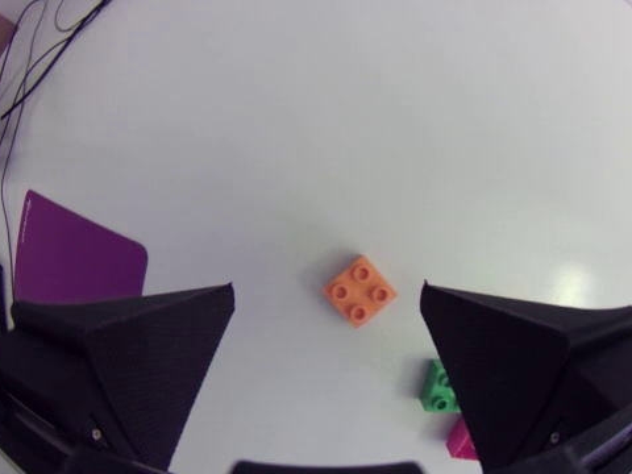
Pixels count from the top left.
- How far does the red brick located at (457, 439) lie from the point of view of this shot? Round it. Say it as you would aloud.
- six inches
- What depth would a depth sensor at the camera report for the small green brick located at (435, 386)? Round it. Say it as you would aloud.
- six inches
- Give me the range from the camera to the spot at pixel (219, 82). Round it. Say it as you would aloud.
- eight inches
